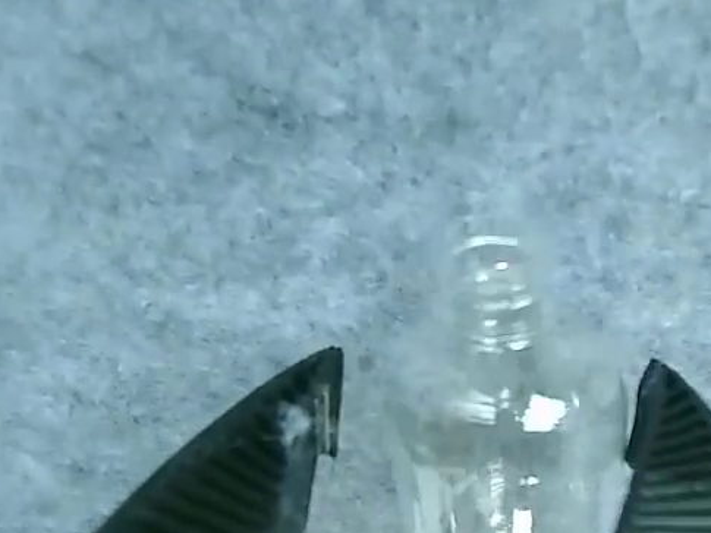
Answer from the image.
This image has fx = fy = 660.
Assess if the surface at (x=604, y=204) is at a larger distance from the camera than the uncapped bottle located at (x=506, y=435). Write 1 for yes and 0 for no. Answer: 0
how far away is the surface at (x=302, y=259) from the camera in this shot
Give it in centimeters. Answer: approximately 13.0 centimeters
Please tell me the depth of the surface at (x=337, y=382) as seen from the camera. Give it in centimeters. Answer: approximately 11.8 centimeters
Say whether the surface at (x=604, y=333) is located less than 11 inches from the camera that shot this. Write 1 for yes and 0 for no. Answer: 1
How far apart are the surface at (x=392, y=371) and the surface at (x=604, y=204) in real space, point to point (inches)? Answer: approximately 2.1 inches
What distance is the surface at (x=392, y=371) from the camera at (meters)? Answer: approximately 0.138 meters
